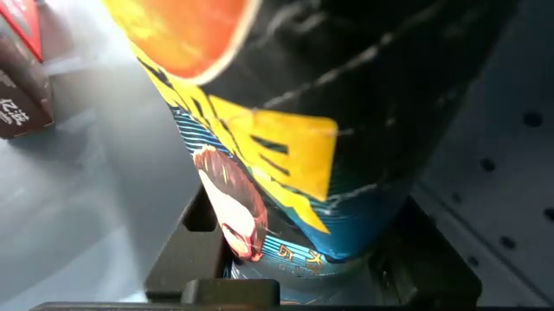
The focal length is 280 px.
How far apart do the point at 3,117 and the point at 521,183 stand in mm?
385

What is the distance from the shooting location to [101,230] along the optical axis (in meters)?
0.223

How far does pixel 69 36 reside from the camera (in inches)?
15.39

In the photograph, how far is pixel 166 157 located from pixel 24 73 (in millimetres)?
149

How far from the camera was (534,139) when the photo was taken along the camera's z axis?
0.120m

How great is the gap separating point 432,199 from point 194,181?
0.186 m

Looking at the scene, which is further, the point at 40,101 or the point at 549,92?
the point at 40,101

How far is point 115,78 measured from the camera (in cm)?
34.2

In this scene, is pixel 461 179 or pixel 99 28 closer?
pixel 461 179

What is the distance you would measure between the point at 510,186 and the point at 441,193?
0.124ft

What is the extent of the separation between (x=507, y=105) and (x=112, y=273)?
0.258 metres

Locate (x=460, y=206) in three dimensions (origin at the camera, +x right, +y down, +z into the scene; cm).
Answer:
(10.9, 3.0, 16.4)

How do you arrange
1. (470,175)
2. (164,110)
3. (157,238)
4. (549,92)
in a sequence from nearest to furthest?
(549,92) → (470,175) → (157,238) → (164,110)

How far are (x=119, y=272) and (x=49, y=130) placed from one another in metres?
0.189

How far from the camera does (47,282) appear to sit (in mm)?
198

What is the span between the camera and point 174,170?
25.8cm

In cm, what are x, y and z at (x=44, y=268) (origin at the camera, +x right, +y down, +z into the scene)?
(-17.0, 8.4, 20.5)

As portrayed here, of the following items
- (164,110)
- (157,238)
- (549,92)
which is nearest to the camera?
(549,92)

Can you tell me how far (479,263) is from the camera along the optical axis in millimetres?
166

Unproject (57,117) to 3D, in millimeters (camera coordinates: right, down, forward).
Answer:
(-237, -40, 302)

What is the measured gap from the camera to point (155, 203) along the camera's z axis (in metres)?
0.236

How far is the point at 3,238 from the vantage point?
8.65 inches

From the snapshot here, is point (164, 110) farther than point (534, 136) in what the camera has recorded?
Yes
